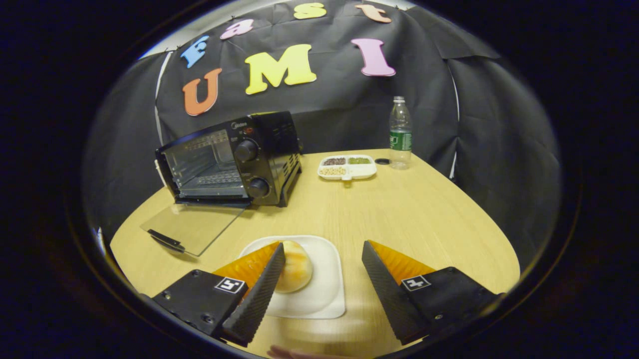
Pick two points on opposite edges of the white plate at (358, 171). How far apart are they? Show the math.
Real span ≈ 15.9 cm
Edges: (318, 168), (375, 166)
Span in the image = √((375 − 318)² + (168 − 166)²) = 57 px
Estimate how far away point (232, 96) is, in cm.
60.6
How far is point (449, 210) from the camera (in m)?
0.22
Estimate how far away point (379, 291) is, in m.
0.09
